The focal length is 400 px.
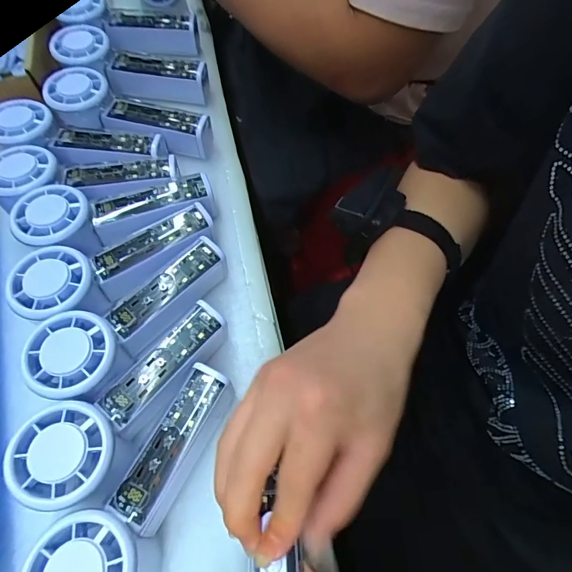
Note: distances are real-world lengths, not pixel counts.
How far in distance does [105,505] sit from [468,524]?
1.160 ft

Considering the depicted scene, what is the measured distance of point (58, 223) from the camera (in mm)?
302

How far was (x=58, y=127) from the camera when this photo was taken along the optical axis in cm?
37.4

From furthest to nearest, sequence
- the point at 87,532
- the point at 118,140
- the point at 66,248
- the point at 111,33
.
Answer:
the point at 111,33
the point at 118,140
the point at 66,248
the point at 87,532

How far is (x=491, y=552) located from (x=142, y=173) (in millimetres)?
486

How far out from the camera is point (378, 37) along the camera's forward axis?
1.165ft

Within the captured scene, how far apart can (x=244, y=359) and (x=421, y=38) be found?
0.32 m

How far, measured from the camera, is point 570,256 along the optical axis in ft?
0.75

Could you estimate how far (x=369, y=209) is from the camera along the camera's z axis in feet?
0.99

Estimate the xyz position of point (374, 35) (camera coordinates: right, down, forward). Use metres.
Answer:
(0.079, -0.224, 0.355)

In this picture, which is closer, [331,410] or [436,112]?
[331,410]

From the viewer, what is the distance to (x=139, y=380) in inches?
10.43

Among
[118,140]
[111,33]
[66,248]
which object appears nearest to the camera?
[66,248]

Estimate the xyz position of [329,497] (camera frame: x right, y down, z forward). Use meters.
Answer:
(0.024, 0.116, 0.216)

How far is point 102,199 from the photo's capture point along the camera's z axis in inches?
13.15

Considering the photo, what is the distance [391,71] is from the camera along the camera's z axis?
38.8 cm

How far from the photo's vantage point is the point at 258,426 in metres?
0.21

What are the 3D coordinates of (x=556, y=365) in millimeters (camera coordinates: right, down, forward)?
(177, 52, 259)

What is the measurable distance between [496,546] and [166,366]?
1.203 feet

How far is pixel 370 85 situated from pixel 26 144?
329mm

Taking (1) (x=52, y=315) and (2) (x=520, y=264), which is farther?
(2) (x=520, y=264)

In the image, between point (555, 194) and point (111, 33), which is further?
point (111, 33)

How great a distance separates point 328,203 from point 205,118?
0.26 m
